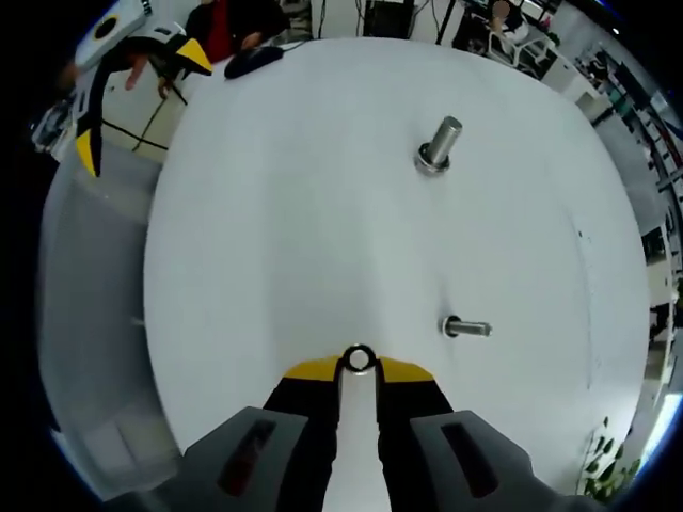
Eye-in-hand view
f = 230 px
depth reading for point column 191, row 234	0.187 m
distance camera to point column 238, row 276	0.179 m
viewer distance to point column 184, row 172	0.205 m
